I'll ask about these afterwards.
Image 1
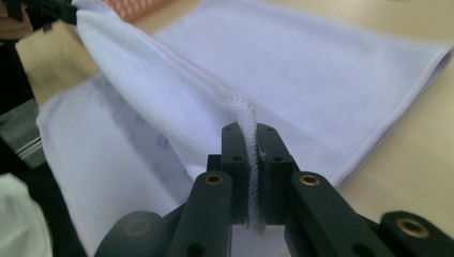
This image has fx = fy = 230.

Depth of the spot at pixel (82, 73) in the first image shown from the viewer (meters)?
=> About 0.366 m
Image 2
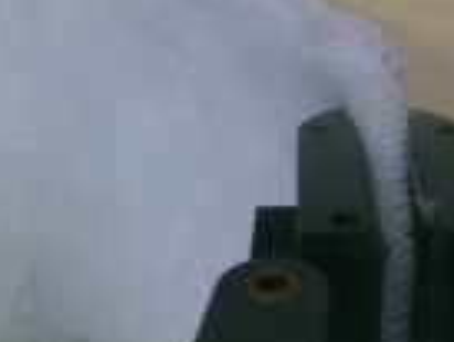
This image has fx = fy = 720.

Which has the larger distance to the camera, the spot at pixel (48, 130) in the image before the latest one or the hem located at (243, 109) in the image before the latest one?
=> The spot at pixel (48, 130) in the image before the latest one
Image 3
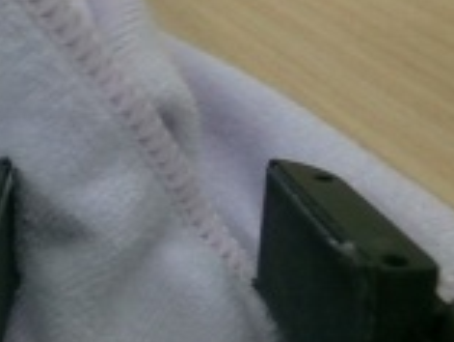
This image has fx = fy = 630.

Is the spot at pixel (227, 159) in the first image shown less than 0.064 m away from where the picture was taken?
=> Nope
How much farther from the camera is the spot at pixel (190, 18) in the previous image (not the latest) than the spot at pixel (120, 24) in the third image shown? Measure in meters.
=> 0.022 m
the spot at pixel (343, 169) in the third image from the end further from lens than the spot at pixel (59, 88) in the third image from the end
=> Nope
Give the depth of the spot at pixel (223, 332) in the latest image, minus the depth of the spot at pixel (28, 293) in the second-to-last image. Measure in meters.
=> -0.067 m
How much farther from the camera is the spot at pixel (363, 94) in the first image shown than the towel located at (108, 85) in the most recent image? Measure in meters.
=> 0.141 m
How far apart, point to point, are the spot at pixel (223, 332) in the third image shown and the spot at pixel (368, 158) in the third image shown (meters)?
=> About 0.046 m
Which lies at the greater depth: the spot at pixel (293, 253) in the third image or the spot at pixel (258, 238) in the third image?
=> The spot at pixel (258, 238) in the third image
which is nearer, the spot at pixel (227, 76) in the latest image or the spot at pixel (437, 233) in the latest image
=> The spot at pixel (437, 233) in the latest image
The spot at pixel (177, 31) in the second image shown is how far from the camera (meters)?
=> About 0.158 m
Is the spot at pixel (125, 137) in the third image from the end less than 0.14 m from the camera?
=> Nope
